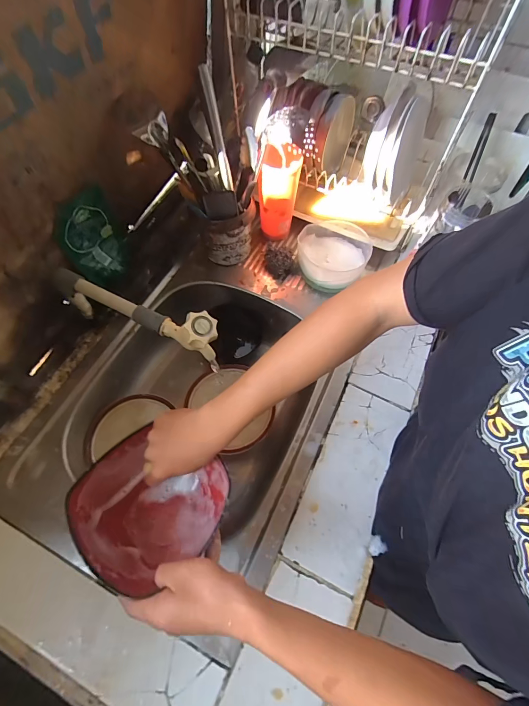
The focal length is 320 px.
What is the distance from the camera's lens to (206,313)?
1.487 feet

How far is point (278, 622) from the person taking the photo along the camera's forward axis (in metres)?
0.293

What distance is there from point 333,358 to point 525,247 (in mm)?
184

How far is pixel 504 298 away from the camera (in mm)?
243

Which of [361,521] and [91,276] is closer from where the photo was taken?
[361,521]

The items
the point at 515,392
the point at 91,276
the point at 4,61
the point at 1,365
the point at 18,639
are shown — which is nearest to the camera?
the point at 515,392

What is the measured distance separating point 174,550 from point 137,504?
0.081 meters

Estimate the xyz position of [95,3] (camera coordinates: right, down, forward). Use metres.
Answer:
(-0.228, -0.470, 0.433)

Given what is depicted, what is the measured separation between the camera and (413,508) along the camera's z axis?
0.365 meters

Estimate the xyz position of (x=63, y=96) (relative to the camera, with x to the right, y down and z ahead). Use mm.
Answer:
(-277, -353, 443)

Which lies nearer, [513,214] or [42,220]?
[513,214]

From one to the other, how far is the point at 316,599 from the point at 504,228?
496mm

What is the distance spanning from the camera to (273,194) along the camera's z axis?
24.82 inches

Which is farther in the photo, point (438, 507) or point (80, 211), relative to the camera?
point (80, 211)

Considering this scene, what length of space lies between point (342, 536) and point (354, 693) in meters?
0.232

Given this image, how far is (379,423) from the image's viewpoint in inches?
22.18

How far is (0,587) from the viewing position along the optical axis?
44.9 centimetres

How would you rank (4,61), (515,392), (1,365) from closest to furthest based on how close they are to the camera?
(515,392)
(4,61)
(1,365)

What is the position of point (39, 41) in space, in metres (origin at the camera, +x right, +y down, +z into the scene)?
(-0.276, -0.382, 0.395)

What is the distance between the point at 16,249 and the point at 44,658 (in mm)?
561

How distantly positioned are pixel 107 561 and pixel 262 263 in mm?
588

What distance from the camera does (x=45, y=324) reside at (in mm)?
619

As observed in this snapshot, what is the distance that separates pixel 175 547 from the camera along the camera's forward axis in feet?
1.323
